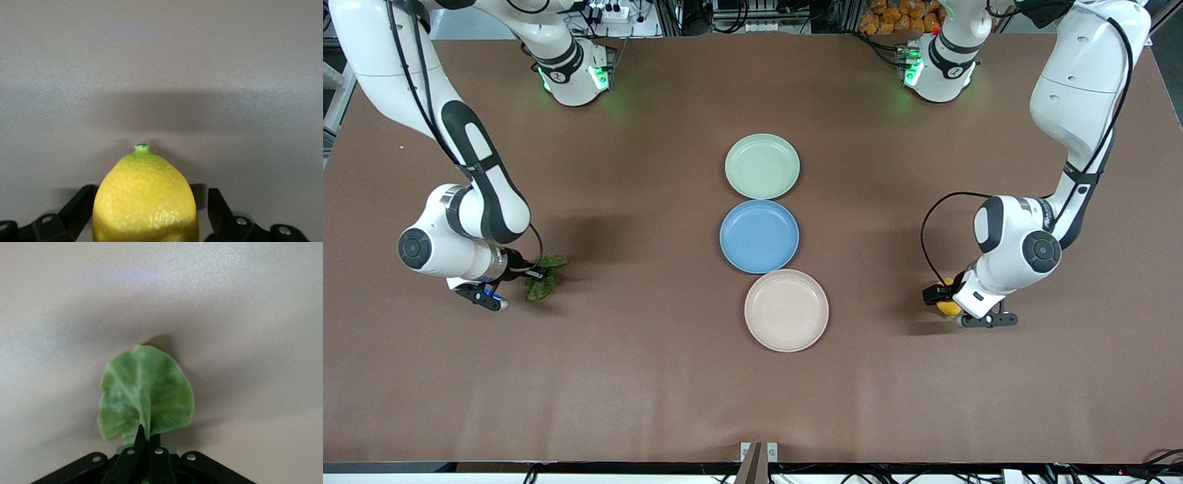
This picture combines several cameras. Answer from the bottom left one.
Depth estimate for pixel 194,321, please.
~13.1 centimetres
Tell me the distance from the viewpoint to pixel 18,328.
~13.9 centimetres
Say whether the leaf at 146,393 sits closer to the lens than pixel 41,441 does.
yes
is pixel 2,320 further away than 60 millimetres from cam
yes
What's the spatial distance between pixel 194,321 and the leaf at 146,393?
~6.1 centimetres
